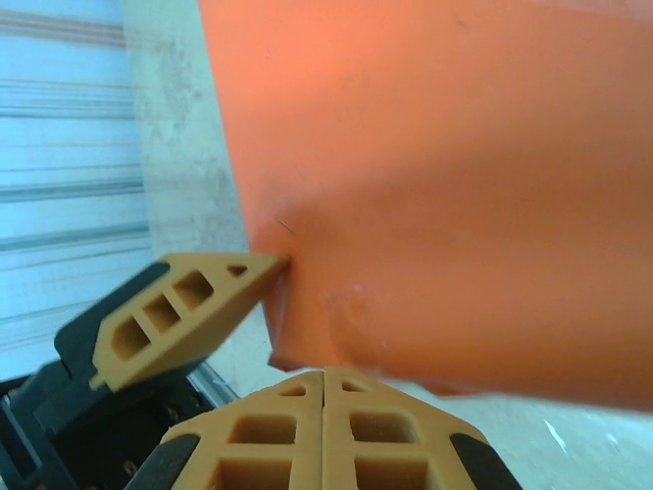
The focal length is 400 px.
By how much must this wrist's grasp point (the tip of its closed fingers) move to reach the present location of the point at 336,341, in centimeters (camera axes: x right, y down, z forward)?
(0.3, -0.6, 1.8)

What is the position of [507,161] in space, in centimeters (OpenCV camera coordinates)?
(2.7, -1.2, 5.9)

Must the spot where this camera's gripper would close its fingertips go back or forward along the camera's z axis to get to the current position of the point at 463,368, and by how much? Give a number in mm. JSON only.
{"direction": "back", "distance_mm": 19}

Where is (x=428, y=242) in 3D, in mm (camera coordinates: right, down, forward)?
(20, 0, 76)

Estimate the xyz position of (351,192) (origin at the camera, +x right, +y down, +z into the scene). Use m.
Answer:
(0.006, -0.012, 0.095)

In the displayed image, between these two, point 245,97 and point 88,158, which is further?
point 88,158

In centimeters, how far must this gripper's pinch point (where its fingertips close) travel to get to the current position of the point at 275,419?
2.4

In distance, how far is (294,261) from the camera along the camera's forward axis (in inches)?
5.11

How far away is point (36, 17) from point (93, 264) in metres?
0.355

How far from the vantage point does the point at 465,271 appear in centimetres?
6.9

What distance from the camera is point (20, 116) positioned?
553 mm

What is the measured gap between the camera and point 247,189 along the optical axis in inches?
5.89

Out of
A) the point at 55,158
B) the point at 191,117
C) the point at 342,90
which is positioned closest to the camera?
the point at 342,90

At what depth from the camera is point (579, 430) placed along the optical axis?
5.38 inches

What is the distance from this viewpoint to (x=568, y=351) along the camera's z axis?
57mm

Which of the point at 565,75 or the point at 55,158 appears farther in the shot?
the point at 55,158

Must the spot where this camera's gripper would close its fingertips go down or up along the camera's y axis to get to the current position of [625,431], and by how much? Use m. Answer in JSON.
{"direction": "down", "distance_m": 0.025}

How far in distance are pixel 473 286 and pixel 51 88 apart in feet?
2.255

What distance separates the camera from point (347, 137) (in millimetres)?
93

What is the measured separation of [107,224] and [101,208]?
0.085 feet

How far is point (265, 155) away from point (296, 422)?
89mm

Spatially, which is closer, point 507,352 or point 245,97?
point 507,352

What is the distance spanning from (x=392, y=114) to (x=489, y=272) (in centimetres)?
3.5

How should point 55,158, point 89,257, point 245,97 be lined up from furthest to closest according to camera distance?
point 89,257 > point 55,158 > point 245,97

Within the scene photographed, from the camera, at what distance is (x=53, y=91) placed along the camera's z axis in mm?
570

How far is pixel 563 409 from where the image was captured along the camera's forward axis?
0.458 ft

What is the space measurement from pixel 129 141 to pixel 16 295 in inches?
11.10
